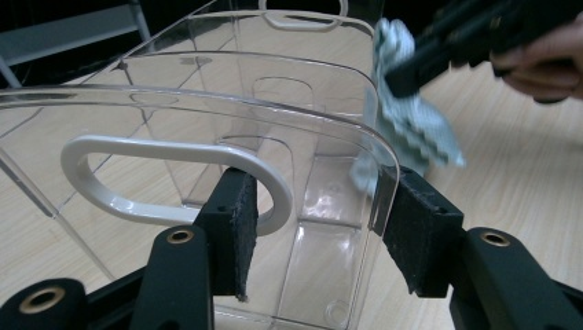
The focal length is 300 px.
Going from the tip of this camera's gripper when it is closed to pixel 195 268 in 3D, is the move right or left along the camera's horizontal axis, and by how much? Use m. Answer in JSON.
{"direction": "left", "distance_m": 0.028}

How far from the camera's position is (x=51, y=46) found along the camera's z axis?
61.80 inches

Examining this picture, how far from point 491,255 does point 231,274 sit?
0.190 feet

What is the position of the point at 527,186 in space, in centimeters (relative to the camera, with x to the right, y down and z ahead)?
(20.2, 1.8, 25.4)

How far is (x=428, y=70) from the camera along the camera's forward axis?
197 millimetres

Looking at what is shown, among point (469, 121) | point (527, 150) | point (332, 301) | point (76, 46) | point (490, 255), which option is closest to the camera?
point (490, 255)

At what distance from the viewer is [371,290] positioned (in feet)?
0.627

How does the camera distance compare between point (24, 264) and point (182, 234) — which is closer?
point (182, 234)

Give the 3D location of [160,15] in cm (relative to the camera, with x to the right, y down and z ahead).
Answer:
(-101.6, -115.4, 228.8)

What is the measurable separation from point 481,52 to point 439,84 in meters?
0.217

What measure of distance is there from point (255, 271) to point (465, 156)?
224mm

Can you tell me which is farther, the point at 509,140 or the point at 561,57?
the point at 509,140

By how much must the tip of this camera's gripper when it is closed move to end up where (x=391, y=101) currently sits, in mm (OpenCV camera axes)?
(61, -53, 99)

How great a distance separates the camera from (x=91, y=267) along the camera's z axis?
208 millimetres

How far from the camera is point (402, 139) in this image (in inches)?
8.87

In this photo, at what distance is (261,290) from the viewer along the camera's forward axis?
190 millimetres

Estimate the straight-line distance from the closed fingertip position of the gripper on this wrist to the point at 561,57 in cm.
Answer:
19.3

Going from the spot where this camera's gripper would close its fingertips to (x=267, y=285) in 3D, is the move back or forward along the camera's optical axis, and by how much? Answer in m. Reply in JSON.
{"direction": "forward", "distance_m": 0.079}

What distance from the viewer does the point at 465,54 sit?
189 mm

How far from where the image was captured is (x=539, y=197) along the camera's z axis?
0.245 m

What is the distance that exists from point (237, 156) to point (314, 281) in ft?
0.443

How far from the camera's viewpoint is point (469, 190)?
253mm

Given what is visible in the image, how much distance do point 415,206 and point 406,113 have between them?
0.503 feet

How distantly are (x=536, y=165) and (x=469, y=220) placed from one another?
10.8cm

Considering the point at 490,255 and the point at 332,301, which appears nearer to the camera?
the point at 490,255

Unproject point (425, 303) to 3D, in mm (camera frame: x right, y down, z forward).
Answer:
(83, 86, 184)

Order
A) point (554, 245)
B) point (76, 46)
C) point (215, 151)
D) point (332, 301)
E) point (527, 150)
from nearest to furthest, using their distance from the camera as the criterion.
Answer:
point (215, 151) → point (332, 301) → point (554, 245) → point (527, 150) → point (76, 46)
